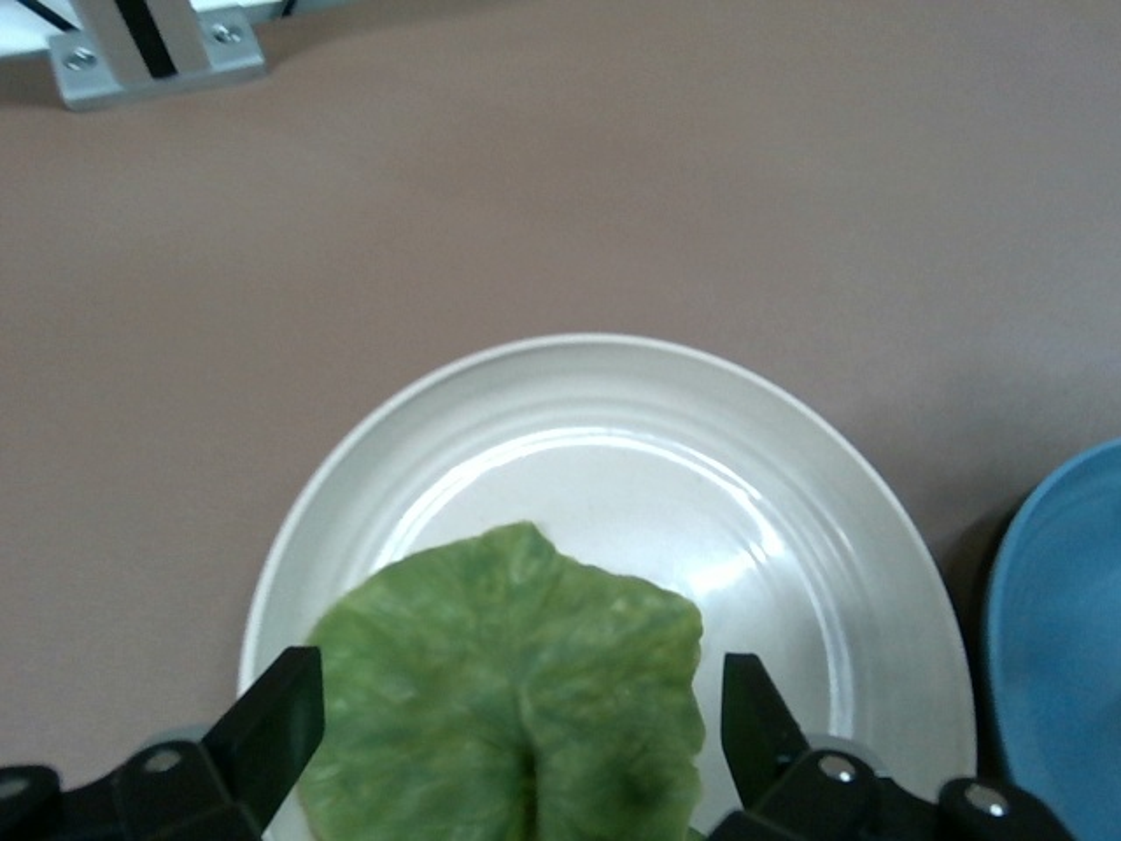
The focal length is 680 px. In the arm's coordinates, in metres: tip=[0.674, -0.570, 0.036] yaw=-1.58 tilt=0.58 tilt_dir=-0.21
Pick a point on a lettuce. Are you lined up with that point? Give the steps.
Lettuce: at (507, 680)
Where the gripper would land: (522, 687)
Error right in the image ≈ -0.004 m
Error up in the image ≈ 0.001 m
Image right, in the arm's axes = (cos(yaw), sin(yaw)) = (cos(-1.58), sin(-1.58)) = (-0.009, -1.000)
Image up, in the arm's axes = (-sin(yaw), cos(yaw)) = (1.000, -0.009)
Move = error right × image right + error up × image up = -0.004 × (-0.009, -1.000) + 0.001 × (1.000, -0.009) = (0.001, 0.004) m
New position = tip + move = (0.674, -0.570) + (0.001, 0.004) = (0.675, -0.566) m
Length of the move = √(0.001² + 0.004²) = 0.004 m
Lined up (within 0.02 m)? 0.004 < 0.02, so yes
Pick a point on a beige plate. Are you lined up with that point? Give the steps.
Beige plate: at (613, 423)
Where the gripper would land: (522, 687)
Error right in the image ≈ 0.031 m
Error up in the image ≈ 0.085 m
Image right, in the arm's axes = (cos(yaw), sin(yaw)) = (cos(-1.58), sin(-1.58)) = (-0.009, -1.000)
Image up, in the arm's axes = (-sin(yaw), cos(yaw)) = (1.000, -0.009)
Move = error right × image right + error up × image up = 0.031 × (-0.009, -1.000) + 0.085 × (1.000, -0.009) = (0.085, -0.032) m
New position = tip + move = (0.674, -0.570) + (0.085, -0.032) = (0.759, -0.602) m
Length of the move = √(0.085² + (-0.032)²) = 0.091 m
Lined up (within 0.02 m)? 0.091 ≥ 0.02, so no
